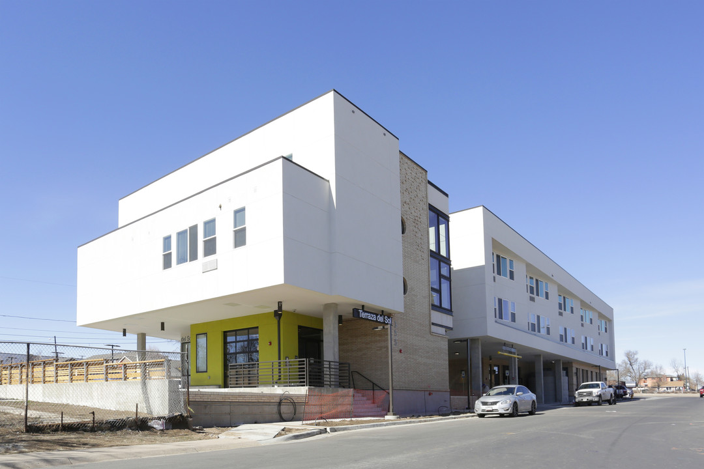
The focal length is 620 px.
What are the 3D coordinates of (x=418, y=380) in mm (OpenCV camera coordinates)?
(3380, 7371, 31281)

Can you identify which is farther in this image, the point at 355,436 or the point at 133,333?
the point at 133,333

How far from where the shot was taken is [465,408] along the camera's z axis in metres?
37.0

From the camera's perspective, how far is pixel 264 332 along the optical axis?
30047 mm

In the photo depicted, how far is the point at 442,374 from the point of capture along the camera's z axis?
111 ft

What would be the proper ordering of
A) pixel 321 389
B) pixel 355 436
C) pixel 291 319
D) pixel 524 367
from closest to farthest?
pixel 355 436
pixel 321 389
pixel 291 319
pixel 524 367

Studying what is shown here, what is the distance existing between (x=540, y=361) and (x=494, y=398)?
29.2 m

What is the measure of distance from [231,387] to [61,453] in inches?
685

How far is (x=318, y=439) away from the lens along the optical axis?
16.8 meters

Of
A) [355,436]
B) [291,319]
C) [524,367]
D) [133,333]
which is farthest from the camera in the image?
[524,367]

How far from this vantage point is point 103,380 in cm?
2005

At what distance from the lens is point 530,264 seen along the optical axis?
164ft

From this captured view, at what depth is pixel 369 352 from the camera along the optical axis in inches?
1171

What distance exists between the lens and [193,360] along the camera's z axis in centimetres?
3334

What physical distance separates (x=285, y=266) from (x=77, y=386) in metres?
8.26

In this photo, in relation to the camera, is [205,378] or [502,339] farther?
[502,339]

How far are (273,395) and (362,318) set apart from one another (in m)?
6.35

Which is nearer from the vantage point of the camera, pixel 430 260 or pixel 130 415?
pixel 130 415

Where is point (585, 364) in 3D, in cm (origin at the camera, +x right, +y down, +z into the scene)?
(2613, 1454, 6912)

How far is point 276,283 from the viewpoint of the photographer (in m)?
23.1

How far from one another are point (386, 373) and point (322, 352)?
164 inches

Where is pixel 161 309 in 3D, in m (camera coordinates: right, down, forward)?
(-8.73, 3.46, 28.42)

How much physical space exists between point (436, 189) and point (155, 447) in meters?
25.6
